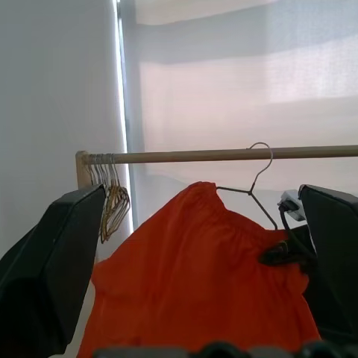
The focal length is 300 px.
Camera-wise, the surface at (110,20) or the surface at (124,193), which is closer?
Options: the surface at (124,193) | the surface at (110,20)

the surface at (124,193)

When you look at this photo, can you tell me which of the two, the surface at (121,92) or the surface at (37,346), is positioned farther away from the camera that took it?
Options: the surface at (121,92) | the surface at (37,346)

the surface at (121,92)

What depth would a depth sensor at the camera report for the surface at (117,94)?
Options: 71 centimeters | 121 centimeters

121 centimeters

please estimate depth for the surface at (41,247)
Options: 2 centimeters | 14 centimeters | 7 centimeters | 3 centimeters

7 centimeters

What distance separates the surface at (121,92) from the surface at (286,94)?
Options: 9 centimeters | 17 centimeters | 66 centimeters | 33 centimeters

66 centimeters

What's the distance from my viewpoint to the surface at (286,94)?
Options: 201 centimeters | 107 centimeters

107 centimeters

